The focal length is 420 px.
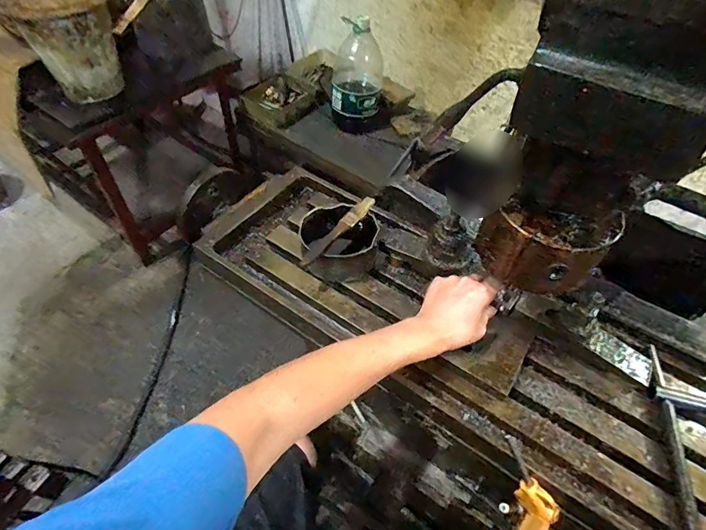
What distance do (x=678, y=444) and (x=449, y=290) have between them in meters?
0.296

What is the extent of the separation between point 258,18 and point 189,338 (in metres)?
1.471

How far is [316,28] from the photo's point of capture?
2012 millimetres

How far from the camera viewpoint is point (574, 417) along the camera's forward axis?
19.26 inches

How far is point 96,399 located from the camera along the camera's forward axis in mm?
1382

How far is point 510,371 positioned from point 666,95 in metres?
0.336

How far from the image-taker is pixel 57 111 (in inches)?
48.89

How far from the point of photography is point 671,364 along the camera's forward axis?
0.557m

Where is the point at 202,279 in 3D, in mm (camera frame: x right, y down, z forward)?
(-566, 54, 1576)

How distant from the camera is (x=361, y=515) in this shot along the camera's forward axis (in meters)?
0.601

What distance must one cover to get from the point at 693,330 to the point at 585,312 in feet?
0.603

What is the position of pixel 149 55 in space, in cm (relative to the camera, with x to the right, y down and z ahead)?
(-70.2, -72.4, 143.8)

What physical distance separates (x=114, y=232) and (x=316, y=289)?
151.0 centimetres

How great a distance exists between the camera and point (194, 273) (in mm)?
1586

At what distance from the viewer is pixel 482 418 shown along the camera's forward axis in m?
0.494

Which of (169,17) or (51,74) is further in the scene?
(169,17)

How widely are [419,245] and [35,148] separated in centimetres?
180.6

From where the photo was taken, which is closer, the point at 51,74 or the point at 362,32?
the point at 51,74

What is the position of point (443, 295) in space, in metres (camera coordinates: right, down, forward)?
(0.103, 0.035, 0.482)

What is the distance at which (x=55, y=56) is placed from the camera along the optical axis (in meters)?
1.122

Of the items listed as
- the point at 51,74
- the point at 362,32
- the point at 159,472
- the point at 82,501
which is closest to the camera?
the point at 82,501

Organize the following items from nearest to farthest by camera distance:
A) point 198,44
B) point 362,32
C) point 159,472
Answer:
1. point 159,472
2. point 362,32
3. point 198,44

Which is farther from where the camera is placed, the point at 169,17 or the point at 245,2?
the point at 245,2
